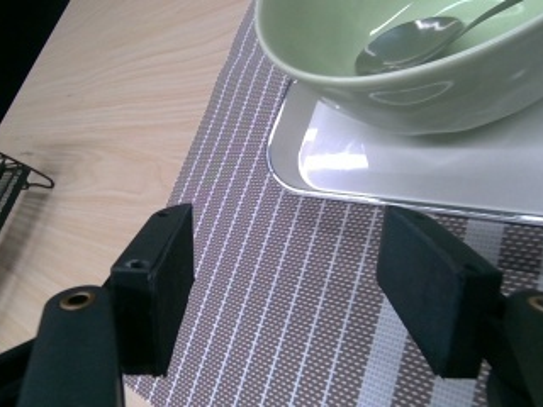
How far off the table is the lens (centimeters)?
about 14.6 centimetres
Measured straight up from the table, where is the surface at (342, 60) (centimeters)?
about 2.5 centimetres
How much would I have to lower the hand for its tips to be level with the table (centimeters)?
about 5.7 centimetres
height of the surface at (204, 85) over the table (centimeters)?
about 0.0 centimetres
